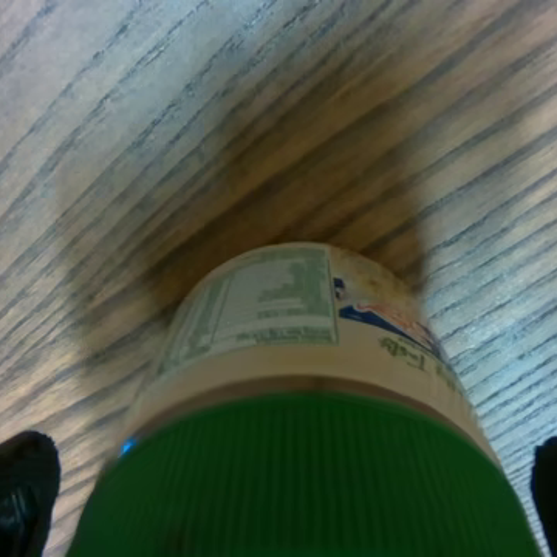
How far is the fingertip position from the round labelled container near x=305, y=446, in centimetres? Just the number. 3
